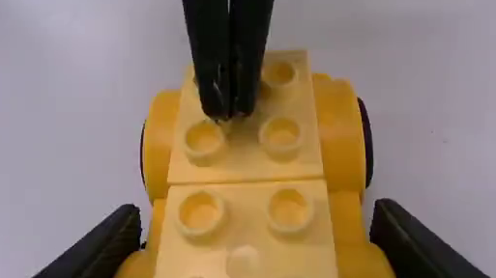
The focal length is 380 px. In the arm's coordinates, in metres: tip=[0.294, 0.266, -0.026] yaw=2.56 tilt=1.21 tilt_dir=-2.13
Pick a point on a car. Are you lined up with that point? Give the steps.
Car: at (243, 220)
Spot straight below the gripper: (261, 224)
Gap right in the picture: about -0.002 m
Gap up in the picture: about -0.008 m
Picture right, in the arm's axes = (cos(yaw), sin(yaw)) = (cos(2.56), sin(2.56)) = (-0.836, 0.549)
Picture up, in the arm's axes = (-sin(yaw), cos(yaw)) = (-0.549, -0.836)
Move = gap right * picture right + gap up * picture up = -0.002 * (-0.836, 0.549) + (-0.008) * (-0.549, -0.836) = (0.006, 0.006) m
Goal = tip + move = (0.294, 0.266) + (0.006, 0.006) = (0.300, 0.272) m
Length of the move = sqrt(0.006^2 + 0.006^2) = 0.008 m
Lined up (within 0.02 m)? 0.008 < 0.02, so yes
